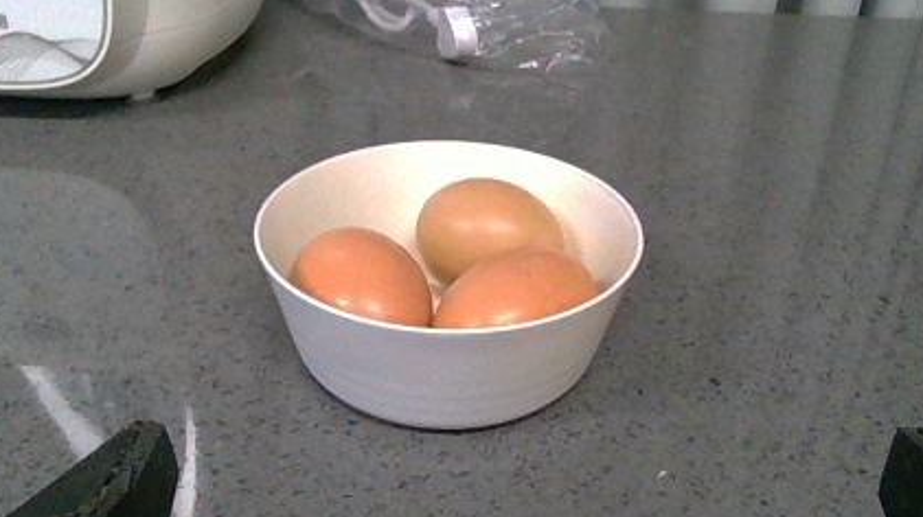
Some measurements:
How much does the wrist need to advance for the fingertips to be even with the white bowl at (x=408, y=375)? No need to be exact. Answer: About 0.11 m, forward only.
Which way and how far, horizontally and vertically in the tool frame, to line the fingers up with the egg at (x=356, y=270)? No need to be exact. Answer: You'd move 0.03 m left and 0.06 m down.
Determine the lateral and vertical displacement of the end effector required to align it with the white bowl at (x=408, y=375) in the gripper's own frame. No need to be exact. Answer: Go 0.02 m left and 0.08 m down.
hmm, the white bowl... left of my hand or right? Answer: From what I can see, left.
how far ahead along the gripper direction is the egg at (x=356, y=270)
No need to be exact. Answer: 0.14 m along the approach axis.
